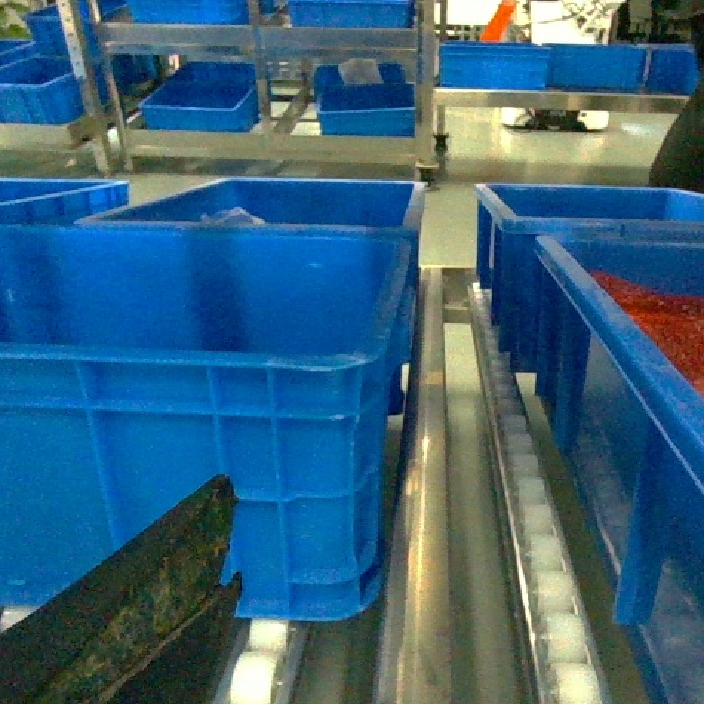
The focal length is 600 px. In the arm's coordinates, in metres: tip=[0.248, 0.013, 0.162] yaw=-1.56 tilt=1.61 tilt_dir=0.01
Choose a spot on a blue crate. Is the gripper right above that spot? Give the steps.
Blue crate: pixel (248, 392)
Where the gripper would land: below the picture
Offset right in the picture ≈ -0.089 m
Offset up in the picture ≈ 0.161 m
Picture right, in the arm's axes = (cos(yaw), sin(yaw)) = (cos(-1.56), sin(-1.56)) = (0.011, -1.000)
Picture up, in the arm's axes = (-sin(yaw), cos(yaw)) = (1.000, 0.011)
Move = offset right × picture right + offset up × picture up = -0.089 × (0.011, -1.000) + 0.161 × (1.000, 0.011) = (0.160, 0.091) m
New position = tip + move = (0.248, 0.013) + (0.160, 0.091) = (0.408, 0.104) m
Length of the move = √(0.160² + 0.091²) = 0.184 m
Lined up (within 0.02 m)? 0.184 ≥ 0.02, so no
